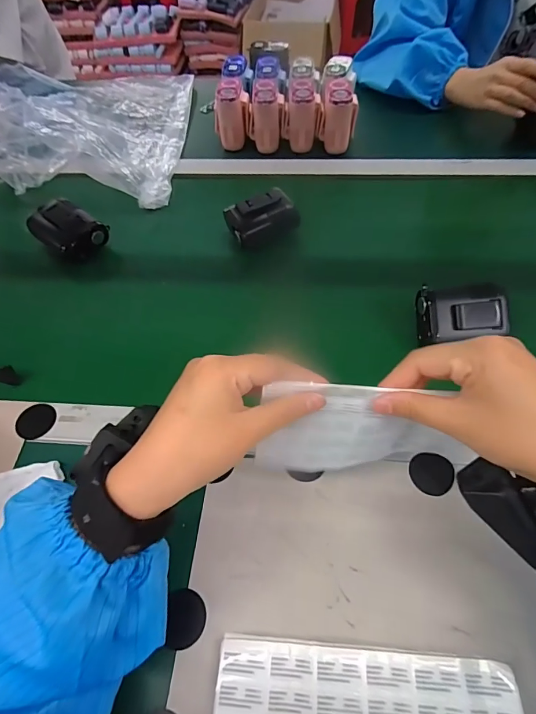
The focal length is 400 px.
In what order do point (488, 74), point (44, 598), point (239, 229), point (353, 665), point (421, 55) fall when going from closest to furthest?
point (44, 598) < point (353, 665) < point (239, 229) < point (488, 74) < point (421, 55)

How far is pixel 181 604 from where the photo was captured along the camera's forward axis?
0.301 meters

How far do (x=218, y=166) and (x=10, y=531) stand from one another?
2.017 ft

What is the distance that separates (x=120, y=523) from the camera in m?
0.195

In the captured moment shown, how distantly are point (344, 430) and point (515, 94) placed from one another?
637mm

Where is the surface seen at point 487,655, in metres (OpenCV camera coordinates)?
(0.153, 0.208, 0.275)

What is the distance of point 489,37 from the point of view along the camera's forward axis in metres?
0.809

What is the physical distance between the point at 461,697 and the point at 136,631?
213 millimetres

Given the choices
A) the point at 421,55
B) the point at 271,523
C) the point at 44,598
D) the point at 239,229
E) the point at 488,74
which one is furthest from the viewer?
the point at 421,55

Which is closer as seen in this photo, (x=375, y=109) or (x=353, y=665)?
(x=353, y=665)

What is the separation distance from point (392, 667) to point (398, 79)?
0.825 metres

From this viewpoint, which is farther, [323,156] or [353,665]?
[323,156]

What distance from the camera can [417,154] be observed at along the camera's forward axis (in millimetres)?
686

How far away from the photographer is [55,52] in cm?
103.8

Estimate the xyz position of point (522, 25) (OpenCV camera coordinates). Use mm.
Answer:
(509, -663, 790)

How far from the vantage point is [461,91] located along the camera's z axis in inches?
25.98

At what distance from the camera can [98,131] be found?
642 mm

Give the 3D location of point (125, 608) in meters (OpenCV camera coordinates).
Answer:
(-0.080, 0.141, 0.221)

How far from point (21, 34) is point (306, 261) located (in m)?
0.859

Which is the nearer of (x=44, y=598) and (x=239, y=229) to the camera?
(x=44, y=598)

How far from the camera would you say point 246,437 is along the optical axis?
0.219 m

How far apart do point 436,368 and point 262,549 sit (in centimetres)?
21.1

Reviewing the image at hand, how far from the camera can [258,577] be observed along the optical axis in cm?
31.4
